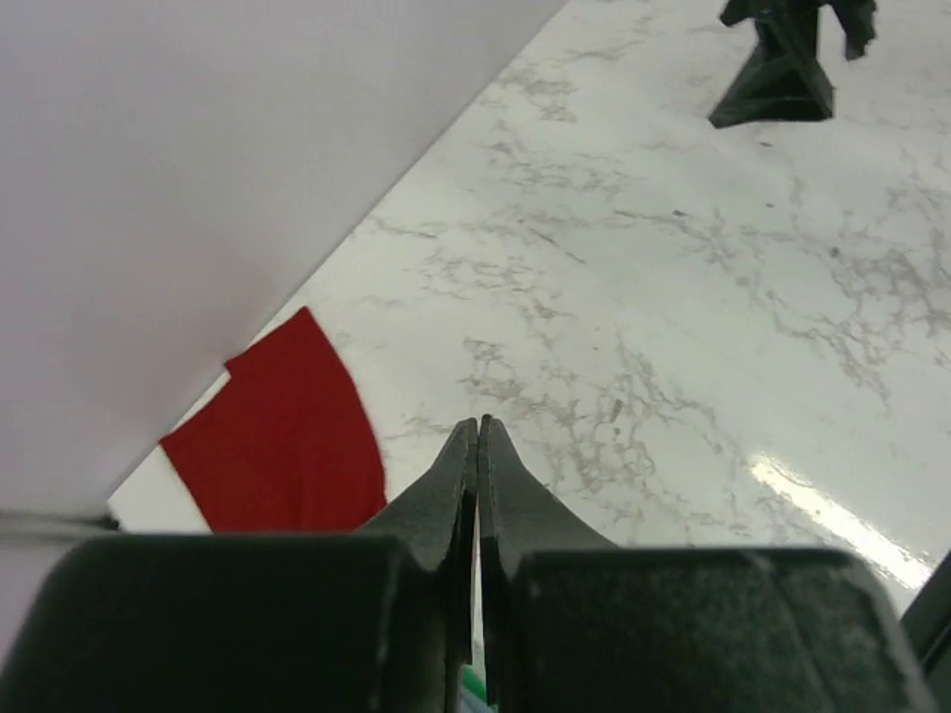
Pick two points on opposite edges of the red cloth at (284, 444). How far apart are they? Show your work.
True span ≈ 22.8 cm
Edge pixels: (193, 499), (358, 401)
Span in the image = √((358 − 193)² + (499 − 401)²) = 192 px
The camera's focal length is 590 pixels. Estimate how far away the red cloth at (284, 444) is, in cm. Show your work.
Distance = focal length × true span / span in the image = 590 × 22.8 / 192 = 70.1 cm
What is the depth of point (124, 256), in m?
0.541
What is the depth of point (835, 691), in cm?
2.9
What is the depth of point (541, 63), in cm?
76.9
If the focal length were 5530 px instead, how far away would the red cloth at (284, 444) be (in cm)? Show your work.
Distance = focal length × true span / span in the image = 5530 × 22.8 / 192 = 656.7 cm
